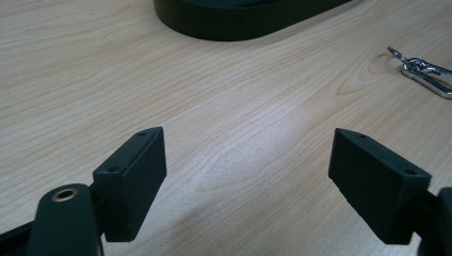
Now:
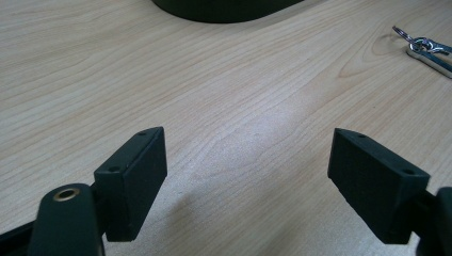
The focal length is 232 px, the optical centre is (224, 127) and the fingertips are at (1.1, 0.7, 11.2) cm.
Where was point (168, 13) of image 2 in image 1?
[175, 30]
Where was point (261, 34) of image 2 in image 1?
[263, 52]
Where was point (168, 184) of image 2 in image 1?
[175, 195]
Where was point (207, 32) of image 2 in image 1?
[212, 49]
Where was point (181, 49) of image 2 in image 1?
[187, 65]
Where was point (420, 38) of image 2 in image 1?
[413, 59]
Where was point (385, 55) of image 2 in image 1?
[381, 74]
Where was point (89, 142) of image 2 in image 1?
[99, 154]
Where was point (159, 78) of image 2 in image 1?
[166, 93]
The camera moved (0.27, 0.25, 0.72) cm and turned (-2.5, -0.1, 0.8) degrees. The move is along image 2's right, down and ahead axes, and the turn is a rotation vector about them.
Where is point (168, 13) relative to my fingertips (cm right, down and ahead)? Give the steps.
In image 1: (175, 30)
Lens distortion: small
Corrected for the turn = (175, 30) rotated by (2.5, 0.1, -0.8) degrees = (173, 19)
Parallax in y = 19 - 13 = 6 px, too small to triangulate
Depth ~ 21.2 cm
Right of the camera = (x - centre x) * depth / focal length = (168 - 224) * 21.2 / 232 = -5.1 cm
Down from the camera = (y - centre y) * depth / focal length = (13 - 127) * 21.2 / 232 = -10.4 cm
Offset = (right, down, depth) - fingertips = (-5.1, -10.4, 21.2) - (1.1, 0.7, 11.2) = (-6.2, -11.1, 10.0) cm
Would the fingertips close on that exact spot? no
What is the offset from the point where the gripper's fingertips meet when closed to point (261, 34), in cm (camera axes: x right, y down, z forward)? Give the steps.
In image 1: (263, 52)
Lens distortion: small
Corrected for the turn = (263, 52) rotated by (2.5, 0.1, -0.8) degrees = (263, 40)
Parallax in y = 40 - 34 = 6 px, too small to triangulate
Depth ~ 19.7 cm
Right of the camera = (x - centre x) * depth / focal length = (261 - 224) * 19.7 / 232 = 3.1 cm
Down from the camera = (y - centre y) * depth / focal length = (34 - 127) * 19.7 / 232 = -7.9 cm
Offset = (right, down, depth) - fingertips = (3.1, -7.9, 19.7) - (1.1, 0.7, 11.2) = (2.0, -8.6, 8.5) cm
Would the fingertips close on that exact spot? no
